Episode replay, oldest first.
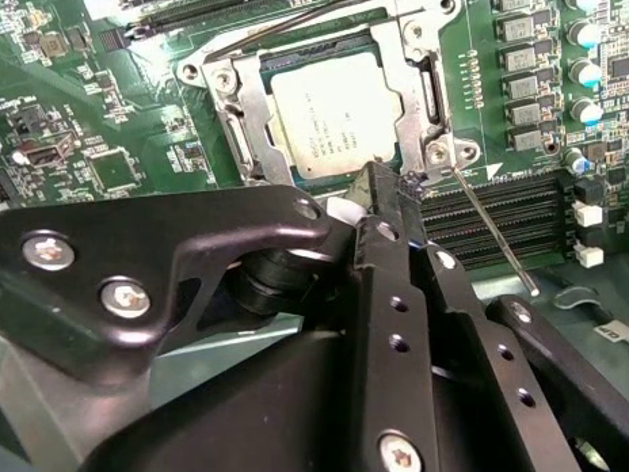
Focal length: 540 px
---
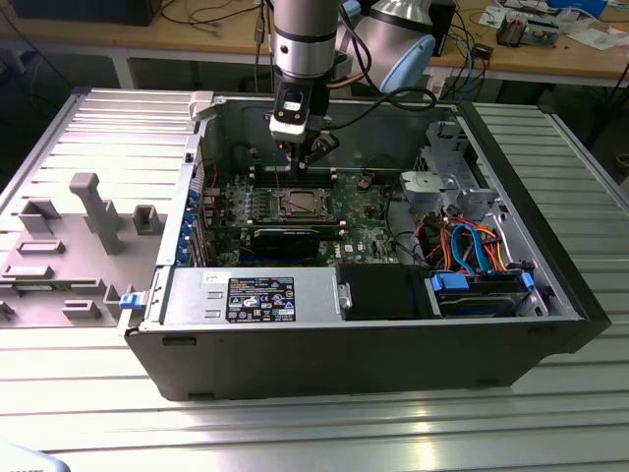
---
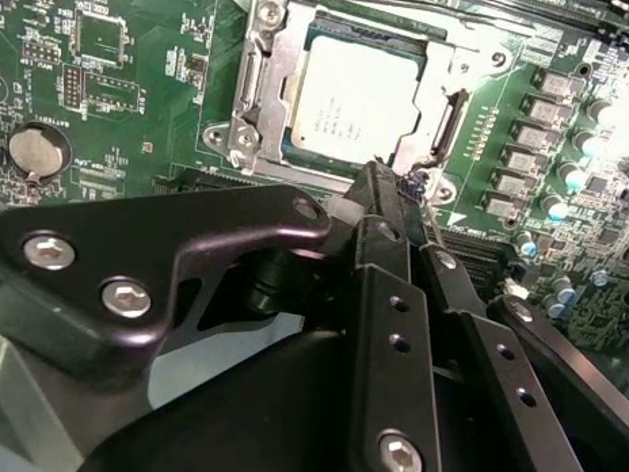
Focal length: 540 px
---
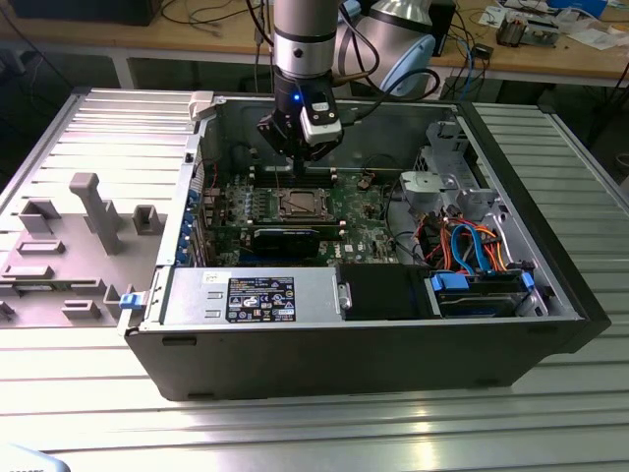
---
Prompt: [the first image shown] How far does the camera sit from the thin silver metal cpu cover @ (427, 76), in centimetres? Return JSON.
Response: {"estimate_cm": 18.8}

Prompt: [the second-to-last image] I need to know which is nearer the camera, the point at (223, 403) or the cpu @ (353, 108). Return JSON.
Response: {"estimate": "point at (223, 403)"}

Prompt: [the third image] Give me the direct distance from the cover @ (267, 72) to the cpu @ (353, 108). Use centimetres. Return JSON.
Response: {"estimate_cm": 3.3}

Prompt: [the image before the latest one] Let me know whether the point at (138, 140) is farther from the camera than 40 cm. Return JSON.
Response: {"estimate": false}

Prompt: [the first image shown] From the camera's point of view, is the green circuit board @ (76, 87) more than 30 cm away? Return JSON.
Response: {"estimate": false}

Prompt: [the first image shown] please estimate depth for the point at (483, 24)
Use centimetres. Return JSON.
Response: {"estimate_cm": 18.2}

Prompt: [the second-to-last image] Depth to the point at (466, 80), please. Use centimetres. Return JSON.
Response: {"estimate_cm": 18.9}

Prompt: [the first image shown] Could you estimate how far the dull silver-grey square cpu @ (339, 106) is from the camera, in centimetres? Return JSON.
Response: {"estimate_cm": 19.2}

